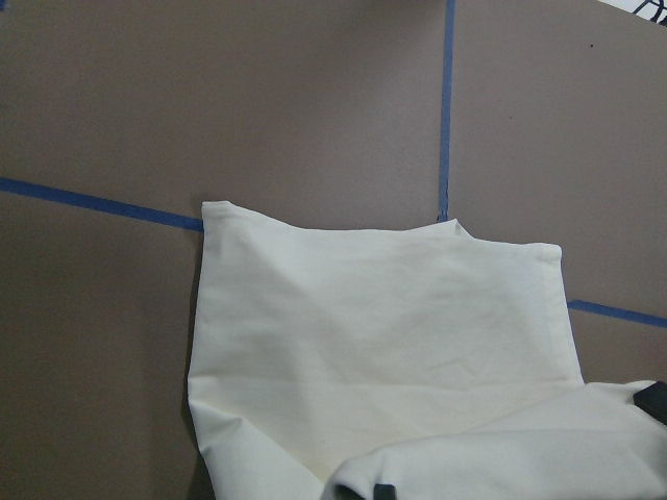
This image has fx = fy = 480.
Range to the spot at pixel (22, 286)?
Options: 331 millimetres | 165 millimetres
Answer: 331 millimetres
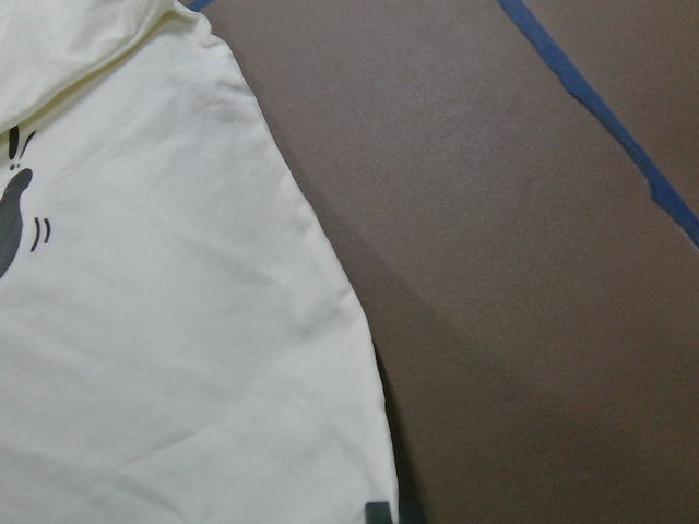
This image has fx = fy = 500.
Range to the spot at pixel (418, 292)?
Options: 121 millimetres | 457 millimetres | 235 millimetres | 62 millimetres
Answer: 235 millimetres
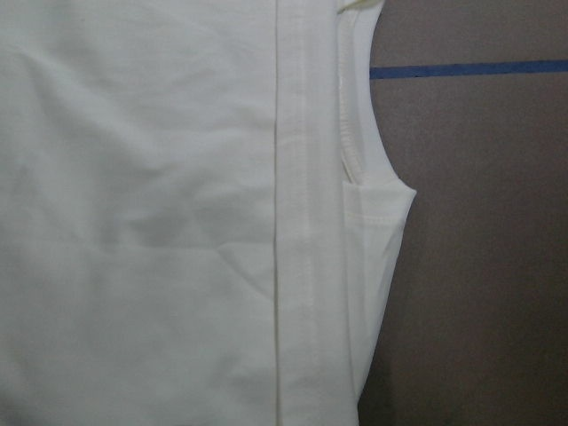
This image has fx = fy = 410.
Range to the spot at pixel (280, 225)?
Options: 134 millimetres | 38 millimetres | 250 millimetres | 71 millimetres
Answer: 250 millimetres
